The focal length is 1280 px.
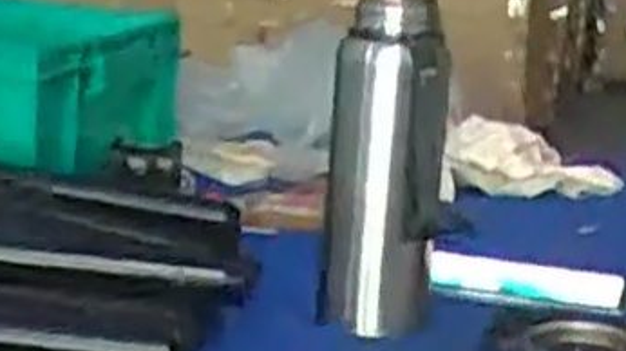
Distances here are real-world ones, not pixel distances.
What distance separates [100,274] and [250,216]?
36.1cm

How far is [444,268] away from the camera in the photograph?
96.7 centimetres

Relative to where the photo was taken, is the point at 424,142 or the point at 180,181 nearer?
the point at 424,142

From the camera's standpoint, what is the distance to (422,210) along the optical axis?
862 mm

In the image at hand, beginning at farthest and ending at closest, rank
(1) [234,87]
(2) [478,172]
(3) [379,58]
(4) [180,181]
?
(1) [234,87], (2) [478,172], (4) [180,181], (3) [379,58]

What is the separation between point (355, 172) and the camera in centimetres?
91.7

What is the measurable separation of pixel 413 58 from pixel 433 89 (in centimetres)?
3.2

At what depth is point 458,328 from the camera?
34.30 inches

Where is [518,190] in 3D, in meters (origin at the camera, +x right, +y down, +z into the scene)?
(0.213, 0.016, 1.311)

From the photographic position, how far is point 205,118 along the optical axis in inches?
56.30

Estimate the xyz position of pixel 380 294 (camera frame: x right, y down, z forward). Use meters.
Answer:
(0.047, 0.081, 0.875)

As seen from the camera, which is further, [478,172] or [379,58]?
[478,172]

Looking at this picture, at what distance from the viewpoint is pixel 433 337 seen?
0.853 metres

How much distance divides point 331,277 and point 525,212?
0.391 m

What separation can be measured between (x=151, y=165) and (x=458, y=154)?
347 mm

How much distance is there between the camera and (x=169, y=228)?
897mm

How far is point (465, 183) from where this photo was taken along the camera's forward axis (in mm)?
1283

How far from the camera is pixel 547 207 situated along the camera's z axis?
4.281 ft

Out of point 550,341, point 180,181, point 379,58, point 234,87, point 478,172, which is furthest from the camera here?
point 234,87

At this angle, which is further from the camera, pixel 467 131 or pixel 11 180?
pixel 467 131

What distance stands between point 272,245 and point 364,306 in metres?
0.185

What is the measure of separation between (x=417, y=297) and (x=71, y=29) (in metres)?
0.491

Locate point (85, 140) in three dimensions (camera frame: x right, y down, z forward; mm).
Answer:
(-219, -34, 1247)
